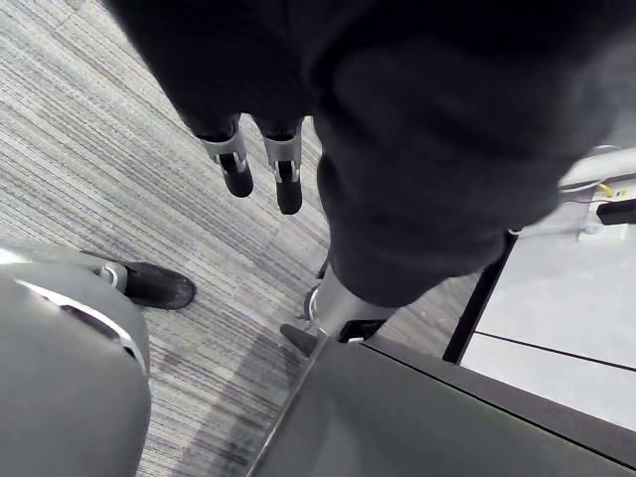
depth to the point at (359, 76): 5 cm.
pixel of the floor: (100, 148)
sensor-to-point at (225, 457) distance: 58 cm.
